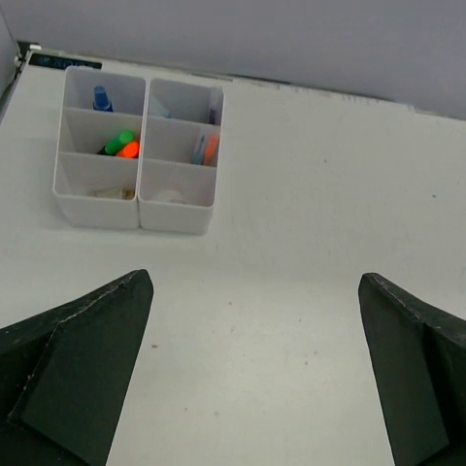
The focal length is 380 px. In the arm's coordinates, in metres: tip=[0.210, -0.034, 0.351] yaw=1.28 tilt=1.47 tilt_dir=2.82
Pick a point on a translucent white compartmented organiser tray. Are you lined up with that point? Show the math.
Translucent white compartmented organiser tray: at (168, 114)
Going straight down, the gripper lands at: (188, 412)
Error right in the image ≈ -0.075 m
Error up in the image ≈ 0.342 m
Image right, in the arm's axes = (cos(yaw), sin(yaw)) = (cos(1.28), sin(1.28)) = (0.287, 0.958)
Image up, in the arm's axes = (-sin(yaw), cos(yaw)) = (-0.958, 0.287)
Move = error right × image right + error up × image up = -0.075 × (0.287, 0.958) + 0.342 × (-0.958, 0.287) = (-0.349, 0.026) m
New position = tip + move = (0.210, -0.034) + (-0.349, 0.026) = (-0.139, -0.008) m
Distance to move = √((-0.349)² + 0.026²) = 0.350 m
Lined up (within 0.02 m)? 0.350 ≥ 0.02, so no
